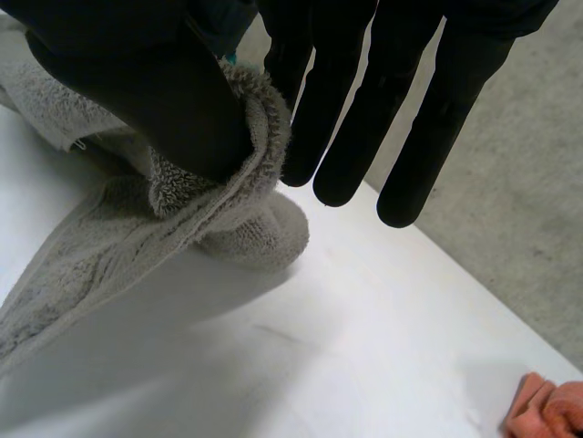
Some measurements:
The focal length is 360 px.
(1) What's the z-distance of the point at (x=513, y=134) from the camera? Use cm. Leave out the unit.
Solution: 60.5
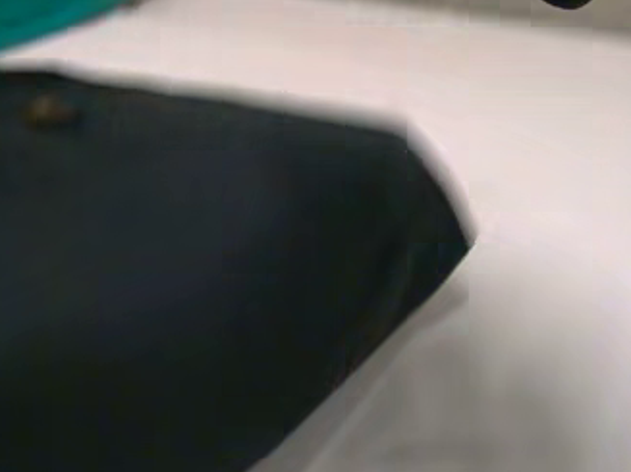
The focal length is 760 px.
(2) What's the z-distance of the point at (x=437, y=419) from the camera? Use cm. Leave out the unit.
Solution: 22.9
